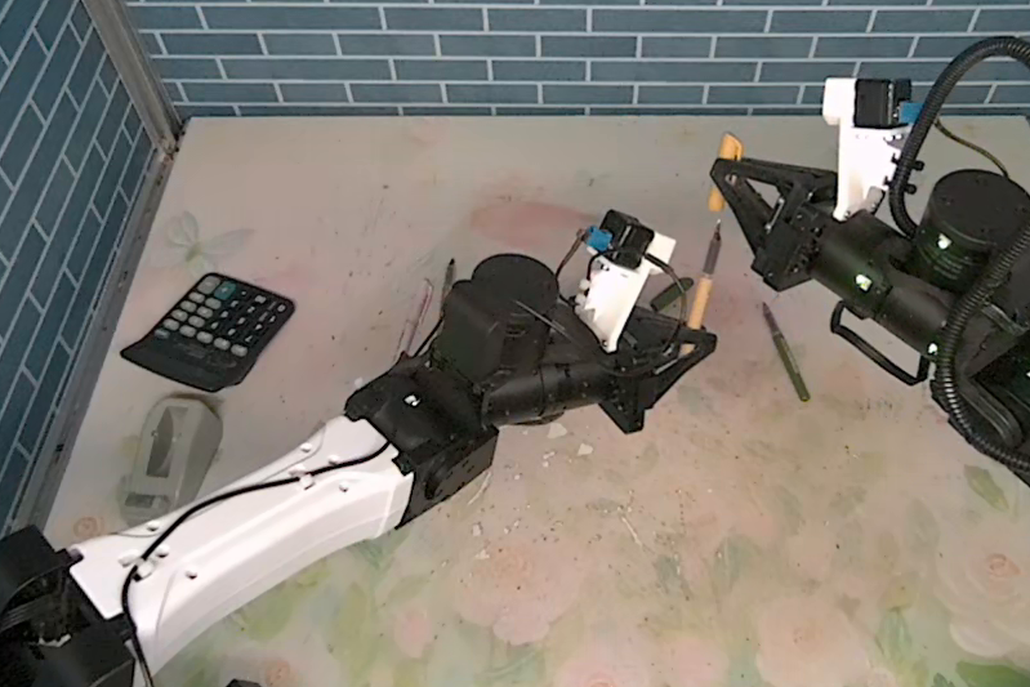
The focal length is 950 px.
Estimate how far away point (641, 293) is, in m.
0.663
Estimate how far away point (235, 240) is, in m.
1.120
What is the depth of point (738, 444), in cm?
95.9
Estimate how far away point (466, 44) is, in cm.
117.1
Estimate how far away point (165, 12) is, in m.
1.130
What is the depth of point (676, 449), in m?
0.953
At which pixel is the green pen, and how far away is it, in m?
(798, 380), 0.994 m
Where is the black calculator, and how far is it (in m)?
(208, 339), 1.006 m
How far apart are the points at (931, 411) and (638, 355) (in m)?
0.474
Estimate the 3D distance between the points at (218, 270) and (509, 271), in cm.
61.3
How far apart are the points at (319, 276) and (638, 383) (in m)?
0.549
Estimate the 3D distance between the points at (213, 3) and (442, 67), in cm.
28.0
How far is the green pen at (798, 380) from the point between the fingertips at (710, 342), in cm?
29.6
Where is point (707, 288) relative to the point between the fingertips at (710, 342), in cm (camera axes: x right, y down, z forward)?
-0.6, -4.4, -2.3
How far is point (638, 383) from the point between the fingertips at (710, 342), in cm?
10.3
